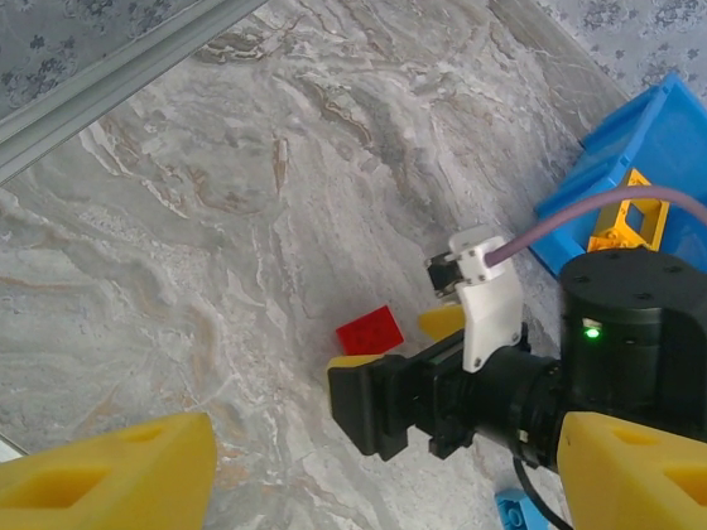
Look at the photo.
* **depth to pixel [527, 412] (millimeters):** 255
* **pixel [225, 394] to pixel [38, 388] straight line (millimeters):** 110
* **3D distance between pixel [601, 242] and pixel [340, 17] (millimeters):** 356
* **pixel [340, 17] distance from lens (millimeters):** 489
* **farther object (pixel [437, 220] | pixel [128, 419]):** pixel [437, 220]
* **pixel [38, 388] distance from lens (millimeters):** 308
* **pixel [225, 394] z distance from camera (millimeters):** 347
